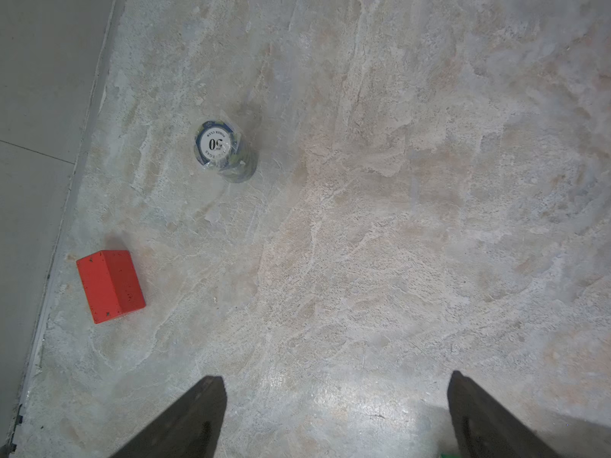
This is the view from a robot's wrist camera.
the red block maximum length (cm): 5.7
